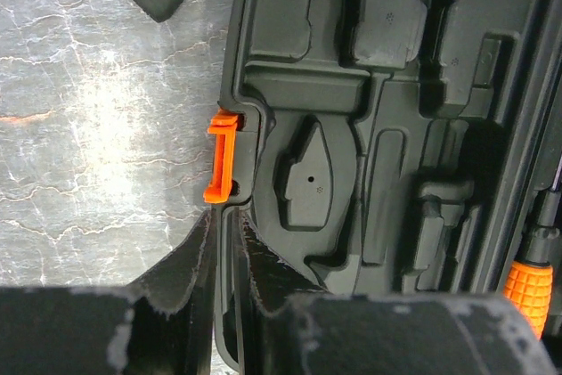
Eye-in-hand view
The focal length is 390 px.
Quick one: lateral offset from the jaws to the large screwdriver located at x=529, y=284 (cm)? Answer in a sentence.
I'd say 17cm right.
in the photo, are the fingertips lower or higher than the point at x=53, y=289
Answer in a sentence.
The fingertips are higher in the photo.
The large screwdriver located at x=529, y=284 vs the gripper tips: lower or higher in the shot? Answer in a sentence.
The large screwdriver located at x=529, y=284 is lower in the shot.
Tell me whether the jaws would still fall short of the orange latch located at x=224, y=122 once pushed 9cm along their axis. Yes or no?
no
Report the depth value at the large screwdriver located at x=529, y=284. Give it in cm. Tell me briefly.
Roughly 21cm.
